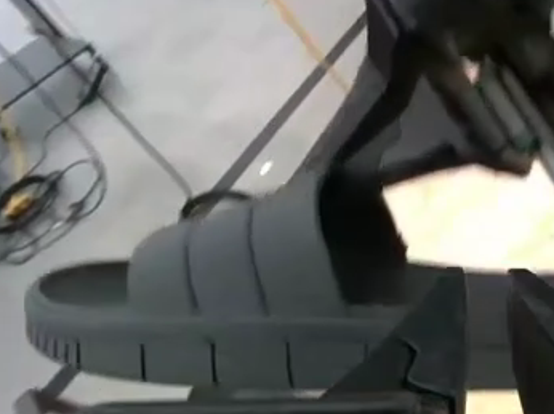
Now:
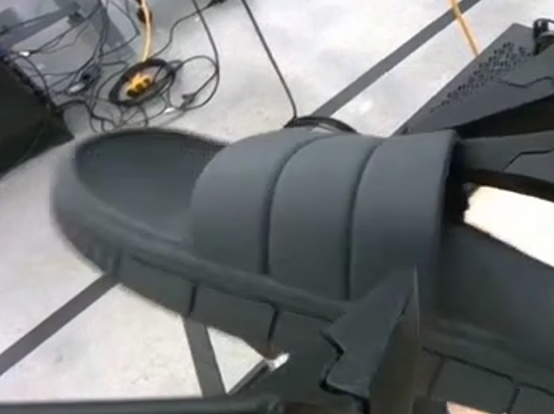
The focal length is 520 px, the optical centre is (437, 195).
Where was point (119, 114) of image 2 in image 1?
[1, 243]
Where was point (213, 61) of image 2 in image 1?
[95, 163]
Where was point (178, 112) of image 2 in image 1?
[68, 224]
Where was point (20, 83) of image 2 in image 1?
out of view
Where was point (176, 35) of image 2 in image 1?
[50, 146]
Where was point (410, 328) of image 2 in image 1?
on the gripper
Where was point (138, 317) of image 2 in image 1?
out of view
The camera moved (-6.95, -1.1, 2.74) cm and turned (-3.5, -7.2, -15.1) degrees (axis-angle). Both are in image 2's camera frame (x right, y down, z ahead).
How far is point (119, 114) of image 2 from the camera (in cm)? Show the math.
In image 1: (1, 243)
Lens distortion: too large to triangulate
Depth: about 205.5 cm
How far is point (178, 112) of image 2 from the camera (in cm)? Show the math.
In image 1: (68, 224)
Lens distortion: too large to triangulate
Depth: about 202.0 cm
